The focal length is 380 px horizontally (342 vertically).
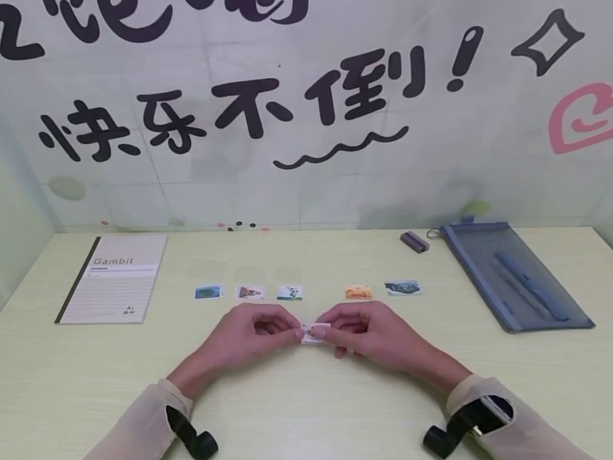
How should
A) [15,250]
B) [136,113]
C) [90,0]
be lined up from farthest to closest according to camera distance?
1. [15,250]
2. [136,113]
3. [90,0]

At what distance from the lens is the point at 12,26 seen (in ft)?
1.286

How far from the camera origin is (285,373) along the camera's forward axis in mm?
496

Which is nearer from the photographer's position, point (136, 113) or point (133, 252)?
point (136, 113)

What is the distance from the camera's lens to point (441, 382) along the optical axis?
0.469m

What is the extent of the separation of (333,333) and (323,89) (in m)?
0.350

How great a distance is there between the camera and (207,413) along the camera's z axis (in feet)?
1.515

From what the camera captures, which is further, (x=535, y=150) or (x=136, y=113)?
(x=535, y=150)

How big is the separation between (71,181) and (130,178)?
110 mm

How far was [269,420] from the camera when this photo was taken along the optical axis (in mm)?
456

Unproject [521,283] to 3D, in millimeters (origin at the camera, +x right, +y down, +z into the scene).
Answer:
(307, 84, 612)

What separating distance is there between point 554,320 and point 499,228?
7.28 inches

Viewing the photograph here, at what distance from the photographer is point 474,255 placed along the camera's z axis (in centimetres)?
64.7

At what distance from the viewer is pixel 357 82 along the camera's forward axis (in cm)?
48.9

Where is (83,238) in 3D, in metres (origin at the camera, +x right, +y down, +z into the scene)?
(-0.431, 0.020, 0.673)

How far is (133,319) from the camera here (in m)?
0.549

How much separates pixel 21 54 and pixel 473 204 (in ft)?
2.323

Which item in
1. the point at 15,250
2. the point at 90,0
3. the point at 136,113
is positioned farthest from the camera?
the point at 15,250

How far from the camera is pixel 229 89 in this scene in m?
0.483

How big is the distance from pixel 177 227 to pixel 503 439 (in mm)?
565

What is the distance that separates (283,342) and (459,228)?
14.96 inches

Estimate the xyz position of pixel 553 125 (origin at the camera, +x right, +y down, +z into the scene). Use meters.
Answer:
(0.327, -0.158, 0.562)
